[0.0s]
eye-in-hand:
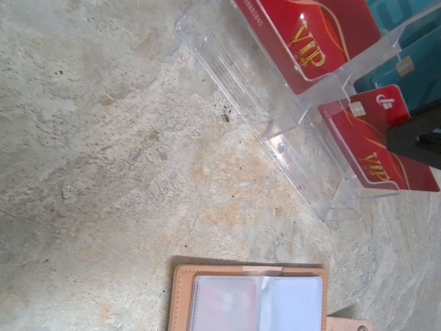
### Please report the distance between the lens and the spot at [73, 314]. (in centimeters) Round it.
14 cm

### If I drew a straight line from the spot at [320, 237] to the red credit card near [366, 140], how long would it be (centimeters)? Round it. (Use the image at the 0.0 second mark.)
9 cm

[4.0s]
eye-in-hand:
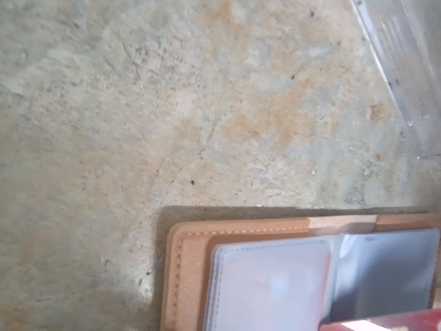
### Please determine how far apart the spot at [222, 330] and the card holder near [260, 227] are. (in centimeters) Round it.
4 cm

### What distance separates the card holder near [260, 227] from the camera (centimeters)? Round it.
11 cm

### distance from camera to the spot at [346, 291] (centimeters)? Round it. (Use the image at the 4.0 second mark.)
14 cm

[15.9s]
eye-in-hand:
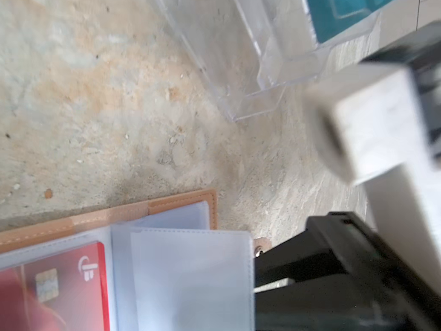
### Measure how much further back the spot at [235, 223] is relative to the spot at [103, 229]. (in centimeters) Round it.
10 cm

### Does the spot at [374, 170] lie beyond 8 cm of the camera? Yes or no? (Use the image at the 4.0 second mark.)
Yes

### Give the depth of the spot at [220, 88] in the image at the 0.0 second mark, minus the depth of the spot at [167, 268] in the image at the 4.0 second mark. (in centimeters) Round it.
13 cm

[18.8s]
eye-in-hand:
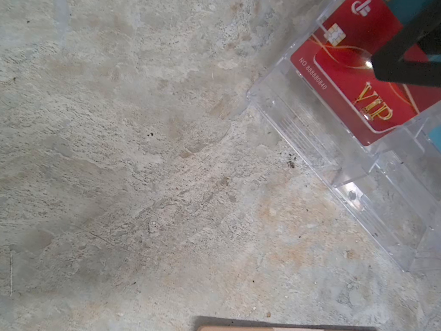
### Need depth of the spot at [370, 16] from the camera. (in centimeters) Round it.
21 cm

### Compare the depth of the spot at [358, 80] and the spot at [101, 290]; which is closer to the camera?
The spot at [101, 290]

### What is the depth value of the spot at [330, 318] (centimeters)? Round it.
23 cm

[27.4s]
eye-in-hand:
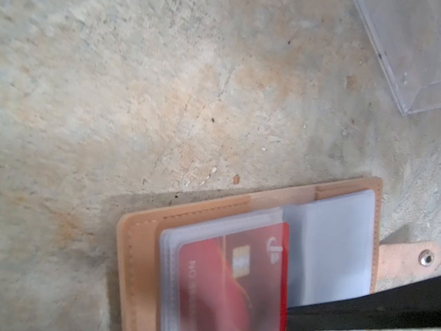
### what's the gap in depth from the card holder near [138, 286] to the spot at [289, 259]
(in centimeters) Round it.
5 cm

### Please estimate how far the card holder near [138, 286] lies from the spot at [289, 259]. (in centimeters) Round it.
8 cm

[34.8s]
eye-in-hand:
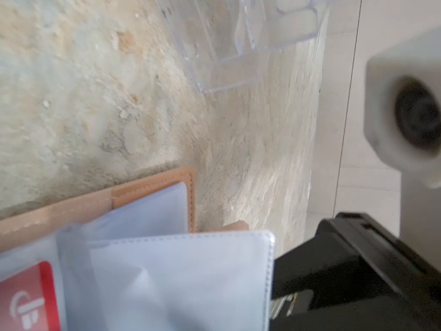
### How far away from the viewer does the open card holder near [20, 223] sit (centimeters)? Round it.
7 cm

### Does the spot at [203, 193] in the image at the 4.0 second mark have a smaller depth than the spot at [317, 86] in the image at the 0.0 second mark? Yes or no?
Yes

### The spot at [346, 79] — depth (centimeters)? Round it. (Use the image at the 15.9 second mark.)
11 cm

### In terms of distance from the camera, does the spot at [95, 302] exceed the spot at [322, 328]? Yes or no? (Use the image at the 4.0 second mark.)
No

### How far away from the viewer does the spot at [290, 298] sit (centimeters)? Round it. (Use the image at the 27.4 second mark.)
14 cm

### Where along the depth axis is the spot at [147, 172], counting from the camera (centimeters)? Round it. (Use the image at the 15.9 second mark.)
15 cm

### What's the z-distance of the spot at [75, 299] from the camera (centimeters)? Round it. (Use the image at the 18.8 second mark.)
15 cm

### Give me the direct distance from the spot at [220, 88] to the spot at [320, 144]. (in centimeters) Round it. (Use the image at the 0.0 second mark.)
12 cm

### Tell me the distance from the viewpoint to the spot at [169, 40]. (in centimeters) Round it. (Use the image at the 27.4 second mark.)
10 cm

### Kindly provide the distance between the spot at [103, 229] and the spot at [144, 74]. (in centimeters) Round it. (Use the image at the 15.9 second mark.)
8 cm

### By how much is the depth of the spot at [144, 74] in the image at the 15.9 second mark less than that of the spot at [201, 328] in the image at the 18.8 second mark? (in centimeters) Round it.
3 cm

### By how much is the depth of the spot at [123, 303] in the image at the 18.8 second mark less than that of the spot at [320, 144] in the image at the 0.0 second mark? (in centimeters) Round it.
12 cm

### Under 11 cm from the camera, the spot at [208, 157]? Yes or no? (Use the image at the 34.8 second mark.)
No

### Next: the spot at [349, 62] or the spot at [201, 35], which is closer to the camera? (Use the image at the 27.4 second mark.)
The spot at [201, 35]

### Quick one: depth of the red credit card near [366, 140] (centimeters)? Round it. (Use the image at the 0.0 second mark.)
24 cm

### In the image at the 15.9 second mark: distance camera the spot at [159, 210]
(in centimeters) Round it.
15 cm

